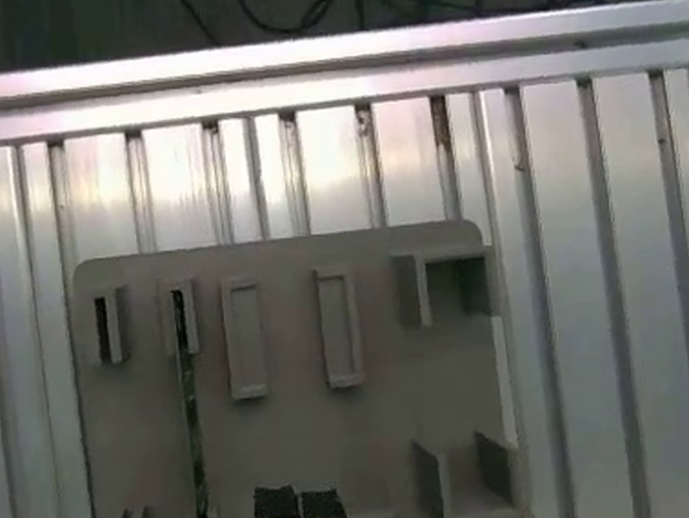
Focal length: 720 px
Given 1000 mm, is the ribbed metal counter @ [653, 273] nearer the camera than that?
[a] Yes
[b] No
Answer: a
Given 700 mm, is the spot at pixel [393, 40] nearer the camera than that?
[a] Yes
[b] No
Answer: a
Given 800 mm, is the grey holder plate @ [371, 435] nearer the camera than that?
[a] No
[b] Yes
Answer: b
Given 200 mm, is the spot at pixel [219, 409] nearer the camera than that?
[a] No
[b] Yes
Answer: a
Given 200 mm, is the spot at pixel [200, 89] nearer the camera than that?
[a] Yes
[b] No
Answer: b
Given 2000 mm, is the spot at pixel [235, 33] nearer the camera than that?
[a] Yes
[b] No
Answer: a
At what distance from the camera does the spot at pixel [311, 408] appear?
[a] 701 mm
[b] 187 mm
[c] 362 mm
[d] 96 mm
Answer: c
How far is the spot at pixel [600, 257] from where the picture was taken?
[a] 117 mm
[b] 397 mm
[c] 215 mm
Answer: b
